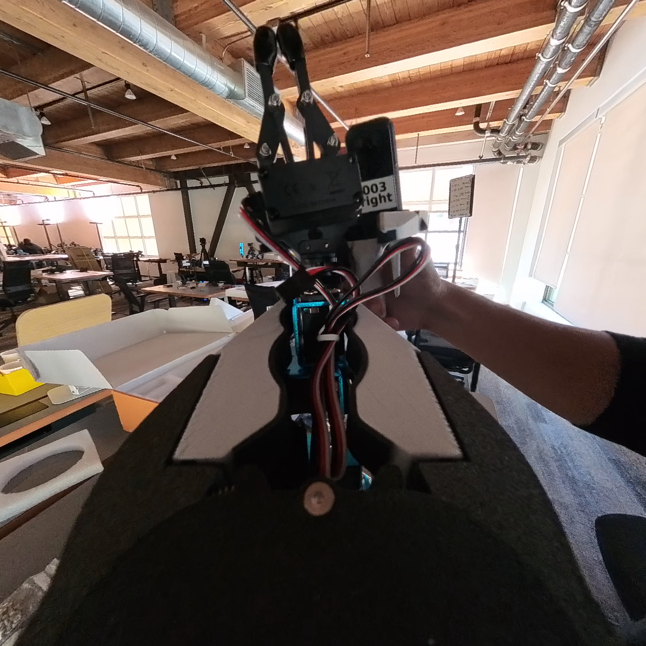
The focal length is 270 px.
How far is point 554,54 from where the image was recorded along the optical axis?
2282mm

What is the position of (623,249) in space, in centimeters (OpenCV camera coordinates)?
(266.7, -64.9, 240.2)

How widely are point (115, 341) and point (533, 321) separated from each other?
923mm

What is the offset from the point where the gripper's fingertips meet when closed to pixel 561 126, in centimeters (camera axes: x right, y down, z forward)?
(346.1, -283.6, 378.3)

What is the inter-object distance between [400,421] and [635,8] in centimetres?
415.1

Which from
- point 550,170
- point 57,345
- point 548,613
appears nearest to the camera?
point 548,613

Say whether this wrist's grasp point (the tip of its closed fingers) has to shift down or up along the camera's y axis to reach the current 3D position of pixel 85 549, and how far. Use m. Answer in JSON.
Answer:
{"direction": "down", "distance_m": 0.055}

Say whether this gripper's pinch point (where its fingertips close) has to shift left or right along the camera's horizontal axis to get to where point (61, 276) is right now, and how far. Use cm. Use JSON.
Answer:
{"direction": "left", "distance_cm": 443.8}

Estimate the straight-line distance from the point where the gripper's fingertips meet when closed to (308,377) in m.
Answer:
0.052

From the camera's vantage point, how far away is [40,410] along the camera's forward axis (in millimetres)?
1002

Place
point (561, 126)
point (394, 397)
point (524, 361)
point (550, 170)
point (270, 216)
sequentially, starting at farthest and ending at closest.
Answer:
1. point (550, 170)
2. point (561, 126)
3. point (524, 361)
4. point (270, 216)
5. point (394, 397)

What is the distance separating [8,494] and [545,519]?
23.40 inches

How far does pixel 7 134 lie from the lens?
2940 mm

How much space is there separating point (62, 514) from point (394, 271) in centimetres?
50.9

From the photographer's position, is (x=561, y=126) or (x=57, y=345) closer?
(x=57, y=345)

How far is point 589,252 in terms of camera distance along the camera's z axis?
9.611ft

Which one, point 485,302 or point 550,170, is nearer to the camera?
point 485,302

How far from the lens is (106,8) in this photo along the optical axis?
175.9cm

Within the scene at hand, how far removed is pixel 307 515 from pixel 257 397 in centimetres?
3.5

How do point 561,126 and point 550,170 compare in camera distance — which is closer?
point 561,126

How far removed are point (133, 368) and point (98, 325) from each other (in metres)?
0.254

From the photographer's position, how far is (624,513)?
4.734 feet

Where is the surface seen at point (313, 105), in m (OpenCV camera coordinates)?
(-0.004, -0.092, 0.115)

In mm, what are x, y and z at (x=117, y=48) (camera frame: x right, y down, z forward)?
(-1643, -2196, 2171)

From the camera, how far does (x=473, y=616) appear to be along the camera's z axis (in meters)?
0.039

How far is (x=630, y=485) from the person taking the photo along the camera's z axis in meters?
1.601

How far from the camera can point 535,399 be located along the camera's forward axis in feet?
0.890
